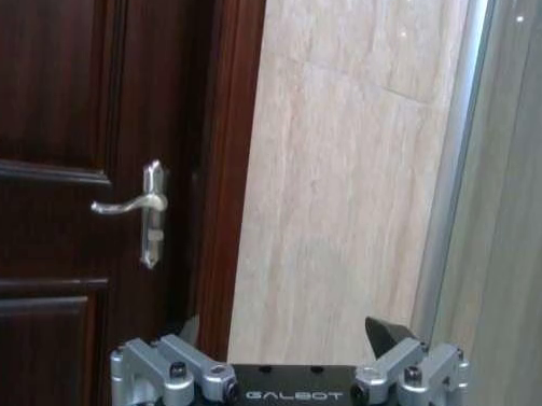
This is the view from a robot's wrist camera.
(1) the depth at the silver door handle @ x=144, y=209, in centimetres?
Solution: The camera is 57.4 cm from the silver door handle @ x=144, y=209.
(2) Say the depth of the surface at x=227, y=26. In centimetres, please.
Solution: Roughly 51.2 cm from the viewpoint.
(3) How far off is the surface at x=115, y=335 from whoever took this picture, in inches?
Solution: 23.3 in.
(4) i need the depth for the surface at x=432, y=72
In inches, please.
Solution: Its depth is about 28.4 in.
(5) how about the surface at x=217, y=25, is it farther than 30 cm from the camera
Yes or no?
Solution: Yes.
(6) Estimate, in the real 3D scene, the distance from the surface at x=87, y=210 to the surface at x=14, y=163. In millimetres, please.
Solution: Straight line: 108 mm.
